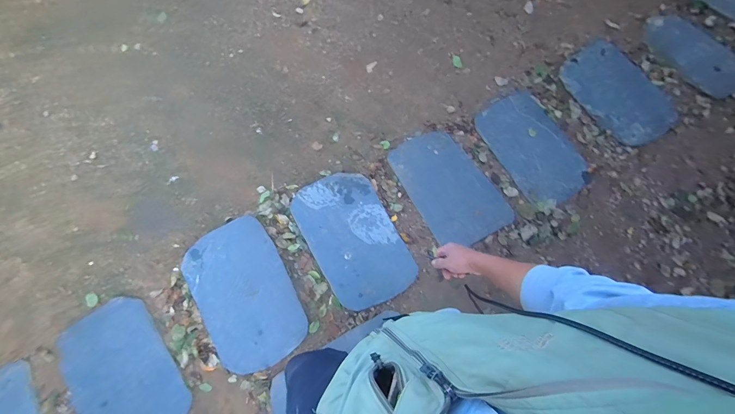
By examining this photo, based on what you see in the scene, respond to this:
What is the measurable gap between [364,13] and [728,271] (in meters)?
2.346

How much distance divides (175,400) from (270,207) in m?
0.907

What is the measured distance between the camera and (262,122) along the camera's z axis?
5.759 ft

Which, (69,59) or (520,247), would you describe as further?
(69,59)

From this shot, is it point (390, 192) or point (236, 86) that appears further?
point (236, 86)

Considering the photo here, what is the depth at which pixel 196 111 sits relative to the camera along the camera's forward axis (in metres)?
1.771

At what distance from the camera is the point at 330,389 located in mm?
531

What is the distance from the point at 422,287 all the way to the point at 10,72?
253.7 cm

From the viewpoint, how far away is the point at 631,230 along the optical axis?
1.639 m

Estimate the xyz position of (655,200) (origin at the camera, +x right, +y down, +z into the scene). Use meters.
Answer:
(1.473, -0.032, 1.683)

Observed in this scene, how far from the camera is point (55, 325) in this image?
145.6 centimetres

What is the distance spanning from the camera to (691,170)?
1731 millimetres

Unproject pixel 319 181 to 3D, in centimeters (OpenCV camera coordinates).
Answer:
(-23.5, -12.5, 162.3)

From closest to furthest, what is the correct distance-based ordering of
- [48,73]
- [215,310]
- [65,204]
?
1. [215,310]
2. [65,204]
3. [48,73]

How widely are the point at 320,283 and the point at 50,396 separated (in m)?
1.219

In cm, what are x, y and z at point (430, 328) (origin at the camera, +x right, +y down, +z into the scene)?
(7.5, 14.5, 39.4)

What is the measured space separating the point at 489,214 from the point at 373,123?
0.770 metres

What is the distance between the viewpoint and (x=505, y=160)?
1.712 metres

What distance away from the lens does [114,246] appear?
1552 mm

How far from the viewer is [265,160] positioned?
1.695 m

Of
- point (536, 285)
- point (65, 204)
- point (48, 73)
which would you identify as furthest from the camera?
point (48, 73)

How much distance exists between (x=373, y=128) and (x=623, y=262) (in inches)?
55.10

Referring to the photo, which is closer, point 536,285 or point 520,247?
point 536,285
